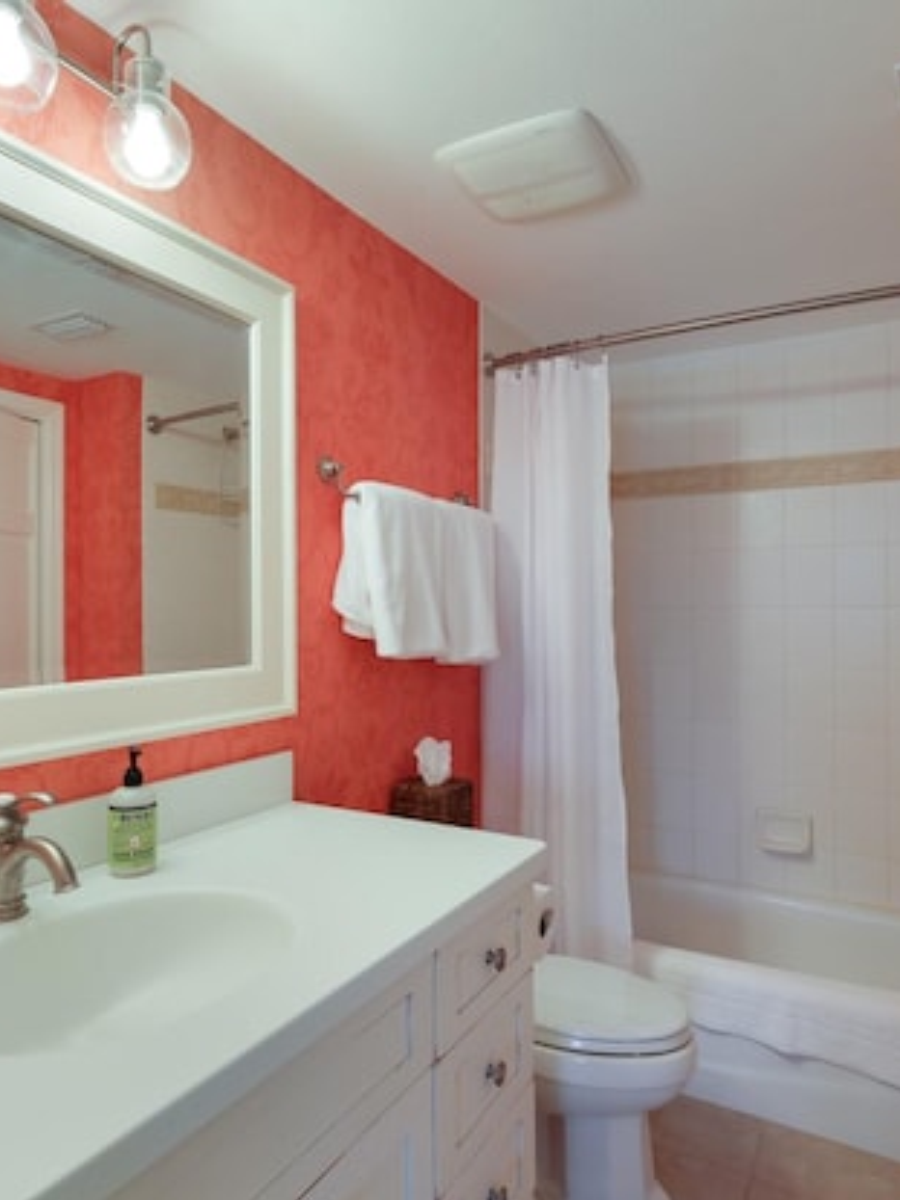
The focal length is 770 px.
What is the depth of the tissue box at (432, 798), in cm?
178.1
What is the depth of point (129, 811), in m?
1.084
